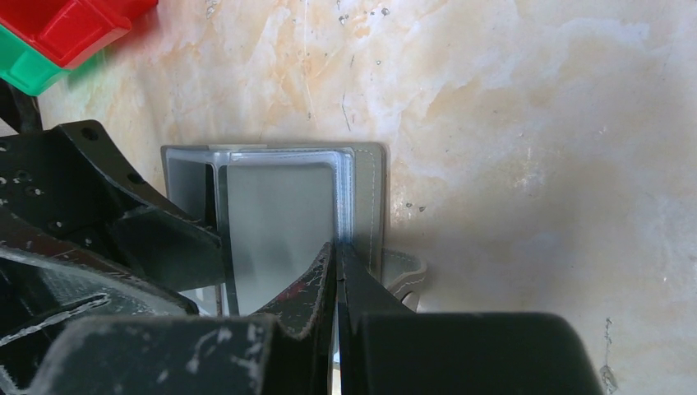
In the real scene, the point at (261, 129) and the point at (262, 87) are separated by 0.8 inches, point to point.
Depth comparison of the point at (565, 262) and the point at (85, 171): the farther is the point at (85, 171).
Weighing the point at (650, 280) against the point at (261, 129) for camera distance, the nearer is the point at (650, 280).
